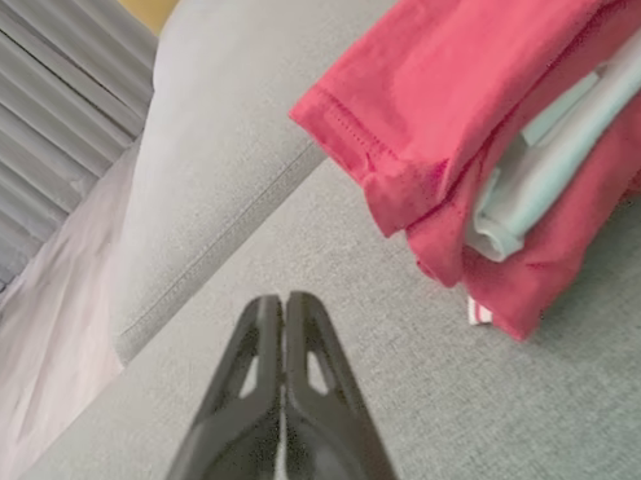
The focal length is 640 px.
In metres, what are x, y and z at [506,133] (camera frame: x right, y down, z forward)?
(0.052, -0.030, 0.185)

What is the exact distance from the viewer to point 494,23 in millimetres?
209

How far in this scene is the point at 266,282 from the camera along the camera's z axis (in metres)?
0.345

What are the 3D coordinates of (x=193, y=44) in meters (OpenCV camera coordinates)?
(-0.264, -0.407, 1.329)

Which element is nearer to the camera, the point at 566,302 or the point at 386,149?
the point at 566,302

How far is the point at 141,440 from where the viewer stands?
0.331m

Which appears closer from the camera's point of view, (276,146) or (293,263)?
(293,263)

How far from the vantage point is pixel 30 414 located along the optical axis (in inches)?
73.38

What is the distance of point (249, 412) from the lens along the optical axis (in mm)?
78

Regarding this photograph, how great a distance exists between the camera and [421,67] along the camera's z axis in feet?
0.765

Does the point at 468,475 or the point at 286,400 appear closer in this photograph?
the point at 286,400

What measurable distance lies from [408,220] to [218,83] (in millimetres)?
711

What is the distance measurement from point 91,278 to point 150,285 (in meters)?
1.836

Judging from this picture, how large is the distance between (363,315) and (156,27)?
2.734m

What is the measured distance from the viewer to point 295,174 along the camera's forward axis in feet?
1.901

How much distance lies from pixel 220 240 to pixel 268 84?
0.183 metres

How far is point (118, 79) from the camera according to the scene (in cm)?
352.6

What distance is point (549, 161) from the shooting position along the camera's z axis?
7.19 inches

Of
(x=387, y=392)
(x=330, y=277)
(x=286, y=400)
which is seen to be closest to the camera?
(x=286, y=400)

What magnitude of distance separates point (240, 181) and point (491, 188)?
443mm

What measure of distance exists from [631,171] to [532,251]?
33 mm

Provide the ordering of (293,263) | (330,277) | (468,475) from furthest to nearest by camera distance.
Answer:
(293,263), (330,277), (468,475)

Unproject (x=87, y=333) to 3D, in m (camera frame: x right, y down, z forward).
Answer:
(-0.730, 0.293, 1.950)
